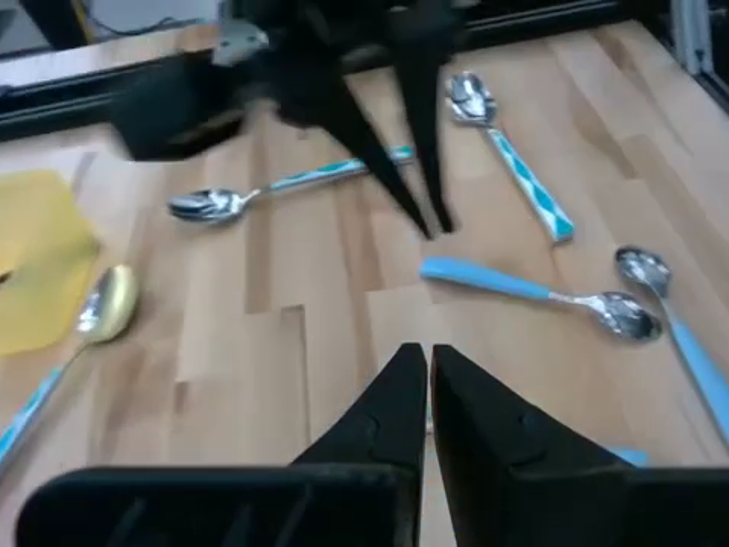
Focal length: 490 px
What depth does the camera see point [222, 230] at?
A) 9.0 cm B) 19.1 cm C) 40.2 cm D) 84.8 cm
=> C
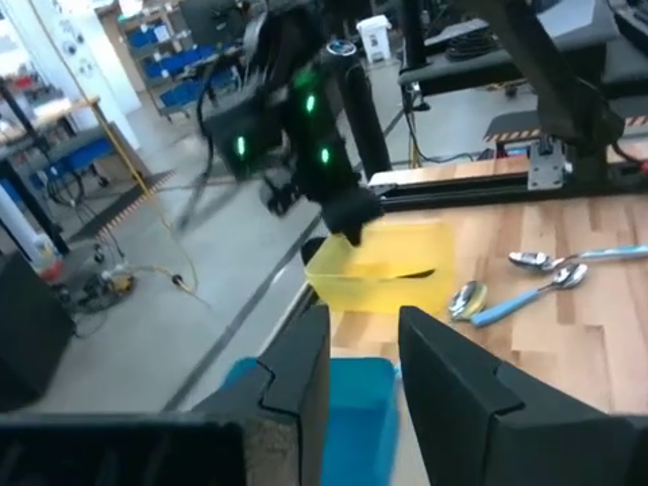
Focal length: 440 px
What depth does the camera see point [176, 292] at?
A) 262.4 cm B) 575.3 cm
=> A
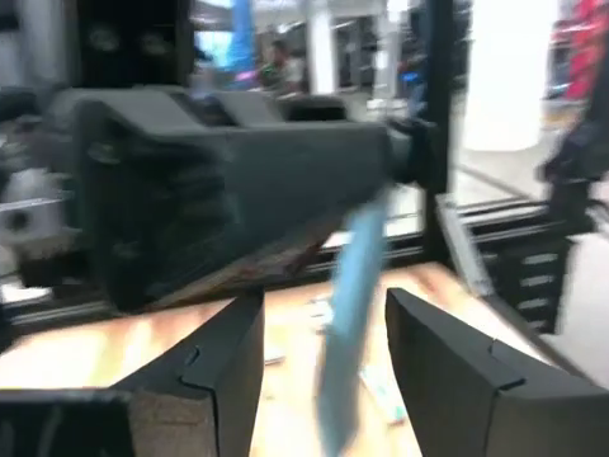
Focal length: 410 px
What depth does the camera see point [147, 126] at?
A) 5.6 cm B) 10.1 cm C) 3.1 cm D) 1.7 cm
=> B
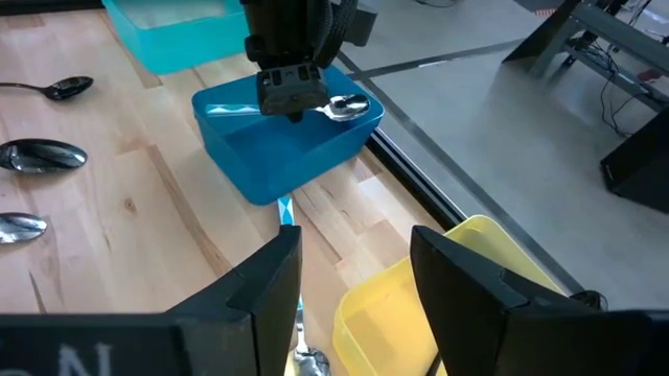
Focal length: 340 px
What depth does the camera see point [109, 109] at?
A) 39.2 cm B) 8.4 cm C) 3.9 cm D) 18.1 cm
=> A
